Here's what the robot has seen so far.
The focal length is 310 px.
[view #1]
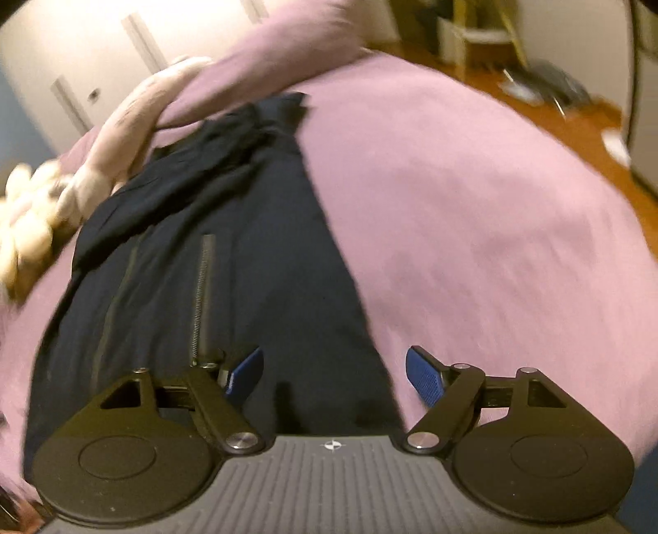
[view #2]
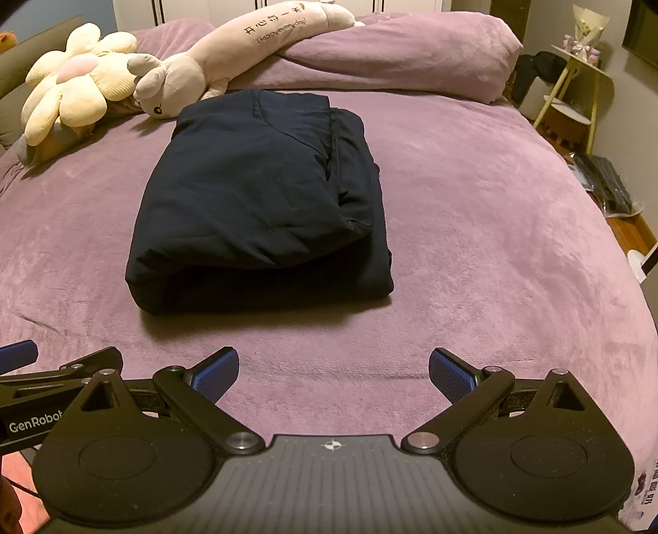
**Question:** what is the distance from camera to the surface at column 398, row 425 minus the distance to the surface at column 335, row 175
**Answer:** -4.8cm

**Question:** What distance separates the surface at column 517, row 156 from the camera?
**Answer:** 47.6cm

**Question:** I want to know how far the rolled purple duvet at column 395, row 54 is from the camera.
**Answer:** 57.5cm

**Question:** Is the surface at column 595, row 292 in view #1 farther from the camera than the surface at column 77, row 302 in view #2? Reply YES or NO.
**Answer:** NO

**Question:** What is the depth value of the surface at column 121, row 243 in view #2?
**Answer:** 36.0cm

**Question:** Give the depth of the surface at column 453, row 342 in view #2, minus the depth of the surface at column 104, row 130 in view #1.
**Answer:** -35.9cm

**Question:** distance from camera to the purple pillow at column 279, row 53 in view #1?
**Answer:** 57.6cm

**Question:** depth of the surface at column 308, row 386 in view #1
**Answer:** 18.4cm

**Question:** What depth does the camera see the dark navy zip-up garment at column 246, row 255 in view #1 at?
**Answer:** 28.4cm

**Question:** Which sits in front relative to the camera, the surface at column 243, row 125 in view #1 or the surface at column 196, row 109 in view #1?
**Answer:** the surface at column 243, row 125 in view #1

